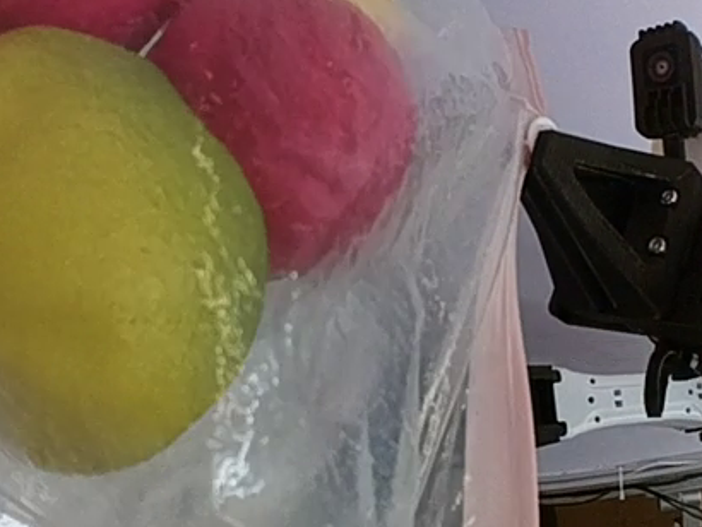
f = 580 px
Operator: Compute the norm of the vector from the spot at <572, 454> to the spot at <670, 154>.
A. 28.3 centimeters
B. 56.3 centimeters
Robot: B
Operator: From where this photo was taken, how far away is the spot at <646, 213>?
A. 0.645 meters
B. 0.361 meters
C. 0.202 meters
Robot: C
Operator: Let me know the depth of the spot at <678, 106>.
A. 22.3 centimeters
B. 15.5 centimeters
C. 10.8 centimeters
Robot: A
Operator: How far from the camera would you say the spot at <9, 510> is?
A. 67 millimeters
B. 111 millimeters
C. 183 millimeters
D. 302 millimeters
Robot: C
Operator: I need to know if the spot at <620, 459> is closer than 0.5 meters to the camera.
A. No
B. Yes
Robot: A
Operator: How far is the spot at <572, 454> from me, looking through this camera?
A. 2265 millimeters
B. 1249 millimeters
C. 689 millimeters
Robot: C
